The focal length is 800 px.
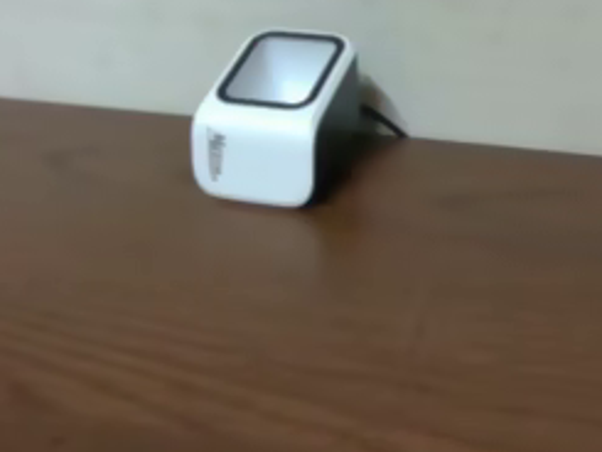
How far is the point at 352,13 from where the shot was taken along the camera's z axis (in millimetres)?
610

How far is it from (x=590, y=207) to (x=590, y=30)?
131 mm

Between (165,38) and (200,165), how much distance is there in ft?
0.584

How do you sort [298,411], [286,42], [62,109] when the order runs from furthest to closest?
[62,109]
[286,42]
[298,411]

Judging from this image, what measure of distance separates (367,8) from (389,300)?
26.3cm

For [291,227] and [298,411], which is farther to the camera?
[291,227]

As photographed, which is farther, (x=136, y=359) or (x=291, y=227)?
(x=291, y=227)

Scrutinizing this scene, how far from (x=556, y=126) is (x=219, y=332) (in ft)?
1.018

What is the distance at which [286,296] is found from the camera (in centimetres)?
45.4

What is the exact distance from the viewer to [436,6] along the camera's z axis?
0.582 m

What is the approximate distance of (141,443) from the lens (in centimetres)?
36.4

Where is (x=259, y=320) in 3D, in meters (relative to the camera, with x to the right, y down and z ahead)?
(-0.020, 0.050, 0.435)

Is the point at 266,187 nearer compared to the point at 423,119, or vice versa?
the point at 266,187

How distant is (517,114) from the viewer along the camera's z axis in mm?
594

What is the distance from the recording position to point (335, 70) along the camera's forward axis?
54.8cm

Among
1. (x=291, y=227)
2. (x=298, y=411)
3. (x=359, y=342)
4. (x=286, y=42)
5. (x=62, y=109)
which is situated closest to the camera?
(x=298, y=411)

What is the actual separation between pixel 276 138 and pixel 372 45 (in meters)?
0.146

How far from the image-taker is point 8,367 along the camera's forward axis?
0.421 metres

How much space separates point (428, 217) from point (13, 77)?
1.408 feet

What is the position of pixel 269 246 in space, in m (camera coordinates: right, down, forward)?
(-0.017, 0.013, 0.503)

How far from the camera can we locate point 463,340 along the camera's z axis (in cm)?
40.2

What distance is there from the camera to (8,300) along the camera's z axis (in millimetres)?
476

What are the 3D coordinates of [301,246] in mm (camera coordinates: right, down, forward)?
(2, 13, 500)
